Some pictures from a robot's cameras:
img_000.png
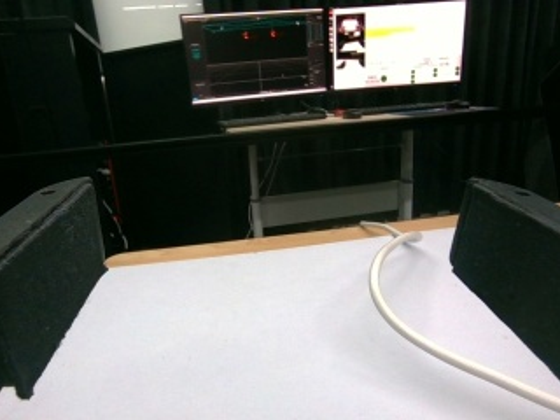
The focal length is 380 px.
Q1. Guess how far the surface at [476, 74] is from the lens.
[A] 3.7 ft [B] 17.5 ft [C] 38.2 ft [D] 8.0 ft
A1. [D] 8.0 ft

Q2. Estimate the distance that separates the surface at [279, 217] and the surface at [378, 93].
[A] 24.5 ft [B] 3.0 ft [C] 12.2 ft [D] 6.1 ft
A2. [B] 3.0 ft

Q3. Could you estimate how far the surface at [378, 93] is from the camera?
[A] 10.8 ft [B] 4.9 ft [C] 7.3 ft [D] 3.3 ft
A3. [C] 7.3 ft

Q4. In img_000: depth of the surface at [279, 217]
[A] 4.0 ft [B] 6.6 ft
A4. [B] 6.6 ft

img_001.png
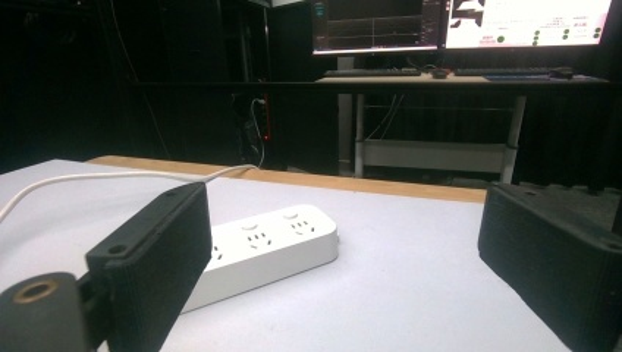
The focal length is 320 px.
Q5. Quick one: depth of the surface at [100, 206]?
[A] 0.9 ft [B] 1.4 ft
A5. [B] 1.4 ft

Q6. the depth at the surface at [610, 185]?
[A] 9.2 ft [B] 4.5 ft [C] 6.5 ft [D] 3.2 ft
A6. [C] 6.5 ft

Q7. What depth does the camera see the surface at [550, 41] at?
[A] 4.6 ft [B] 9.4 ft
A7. [A] 4.6 ft

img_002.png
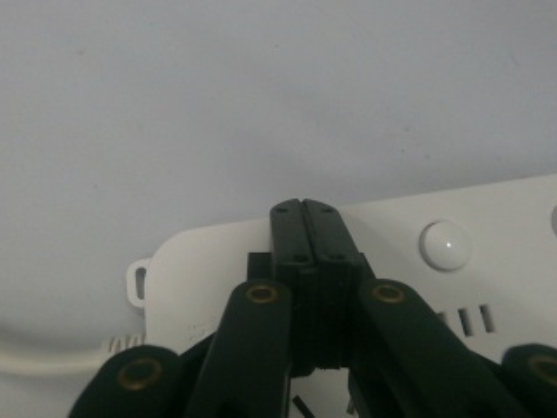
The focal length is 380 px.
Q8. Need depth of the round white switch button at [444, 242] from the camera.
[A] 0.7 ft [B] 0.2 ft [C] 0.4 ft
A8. [C] 0.4 ft

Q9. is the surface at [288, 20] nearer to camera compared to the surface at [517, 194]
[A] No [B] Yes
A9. [A] No

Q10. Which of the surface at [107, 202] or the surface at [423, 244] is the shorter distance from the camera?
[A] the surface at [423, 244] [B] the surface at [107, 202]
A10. [A] the surface at [423, 244]

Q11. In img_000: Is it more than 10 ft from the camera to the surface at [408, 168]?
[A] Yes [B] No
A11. [B] No

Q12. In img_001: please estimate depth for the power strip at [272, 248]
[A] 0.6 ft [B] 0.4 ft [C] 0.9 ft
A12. [C] 0.9 ft

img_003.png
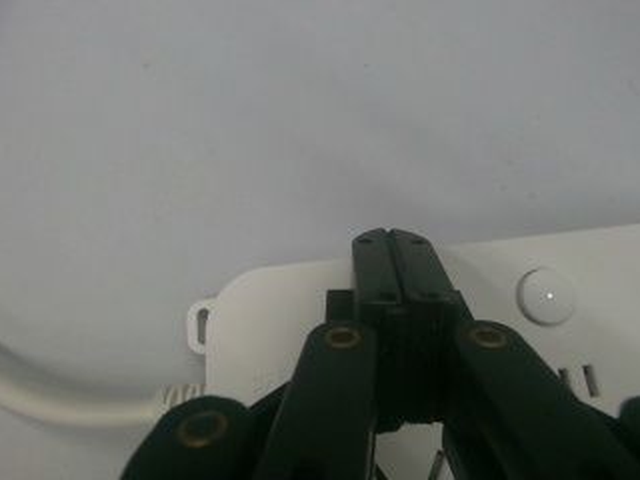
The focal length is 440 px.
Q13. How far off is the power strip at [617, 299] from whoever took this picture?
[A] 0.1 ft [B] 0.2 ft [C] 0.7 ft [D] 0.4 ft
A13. [D] 0.4 ft

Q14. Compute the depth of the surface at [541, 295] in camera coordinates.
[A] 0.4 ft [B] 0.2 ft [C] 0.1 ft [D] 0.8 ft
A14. [A] 0.4 ft

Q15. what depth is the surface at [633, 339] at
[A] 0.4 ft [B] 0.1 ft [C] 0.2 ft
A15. [A] 0.4 ft

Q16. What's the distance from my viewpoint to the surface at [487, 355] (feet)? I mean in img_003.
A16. 0.2 ft

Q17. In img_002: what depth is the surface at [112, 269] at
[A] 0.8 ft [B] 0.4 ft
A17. [B] 0.4 ft

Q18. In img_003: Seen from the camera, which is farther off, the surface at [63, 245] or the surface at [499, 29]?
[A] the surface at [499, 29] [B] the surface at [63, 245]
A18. [A] the surface at [499, 29]

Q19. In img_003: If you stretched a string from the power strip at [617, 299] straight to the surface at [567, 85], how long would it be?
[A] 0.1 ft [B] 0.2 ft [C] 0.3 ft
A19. [C] 0.3 ft

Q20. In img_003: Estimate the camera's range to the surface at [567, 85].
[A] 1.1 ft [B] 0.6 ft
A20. [B] 0.6 ft

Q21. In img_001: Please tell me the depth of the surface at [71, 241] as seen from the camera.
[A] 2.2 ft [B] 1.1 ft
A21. [B] 1.1 ft

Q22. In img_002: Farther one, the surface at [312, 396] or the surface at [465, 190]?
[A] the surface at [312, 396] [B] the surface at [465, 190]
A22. [B] the surface at [465, 190]

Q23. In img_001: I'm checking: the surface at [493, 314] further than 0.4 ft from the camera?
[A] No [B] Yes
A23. [B] Yes

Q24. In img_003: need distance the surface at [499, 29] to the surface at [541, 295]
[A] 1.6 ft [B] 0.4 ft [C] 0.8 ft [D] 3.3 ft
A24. [B] 0.4 ft

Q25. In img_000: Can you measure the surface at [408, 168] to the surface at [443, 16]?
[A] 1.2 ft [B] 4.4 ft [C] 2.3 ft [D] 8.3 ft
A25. [C] 2.3 ft

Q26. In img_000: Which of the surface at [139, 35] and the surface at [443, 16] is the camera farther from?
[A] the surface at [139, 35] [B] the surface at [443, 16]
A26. [A] the surface at [139, 35]

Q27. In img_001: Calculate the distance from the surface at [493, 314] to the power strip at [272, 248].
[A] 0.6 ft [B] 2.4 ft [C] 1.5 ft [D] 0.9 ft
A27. [A] 0.6 ft

